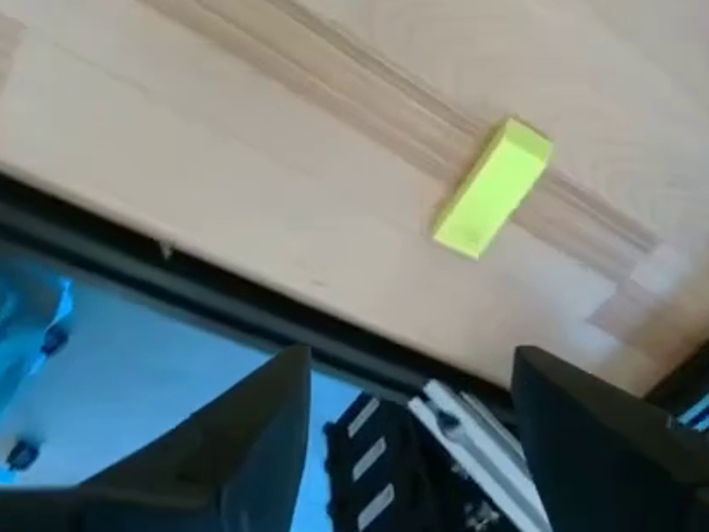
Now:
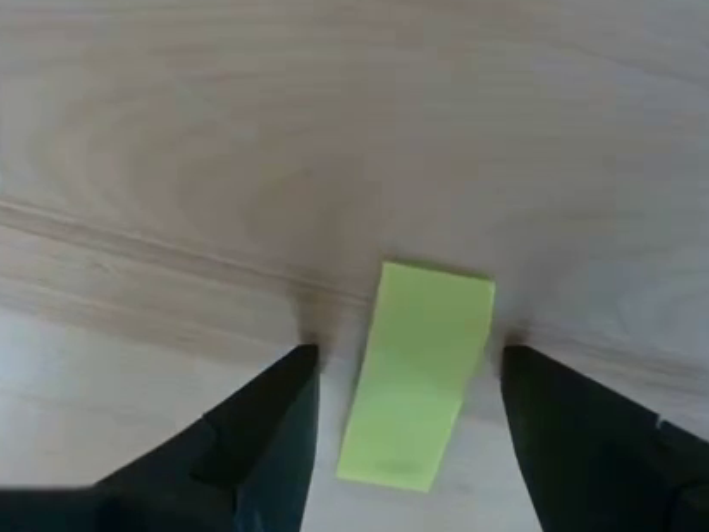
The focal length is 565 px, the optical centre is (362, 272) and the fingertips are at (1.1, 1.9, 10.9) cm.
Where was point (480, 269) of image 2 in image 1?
[549, 135]
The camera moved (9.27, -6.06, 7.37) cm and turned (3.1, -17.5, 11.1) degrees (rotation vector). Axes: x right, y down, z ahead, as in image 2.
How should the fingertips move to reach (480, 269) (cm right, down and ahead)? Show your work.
In image 1: (549, 135)
Lens distortion: small
Without the rotation = (549, 135) rotated by (-3.1, 17.5, -11.1) degrees = (730, 92)
Shift in x = 730 - 480 = 250 px
Pixels from centre = 730 - 362 = 368 px
Depth = (focal length · move right - pixels from centre · move ahead) / shift = (565 · 9.27 - 368 · 7.37) / 250 = (5237.55 - 2712.16) / 250 = 2525.39 / 250 = 10.1 cm
Right of the camera = (x - centre x) · depth / focal length = (480 - 362) · 10.1 / 565 = 2.1 cm
Down from the camera = (y - centre y) · depth / focal length = (269 - 272) · 10.1 / 565 = -0.1 cm
Offset = (right, down, depth) - fingertips = (2.1, -0.1, 10.1) - (1.1, 1.9, 10.9) = (1.0, -2.0, -0.8) cm
Between the fingers? no
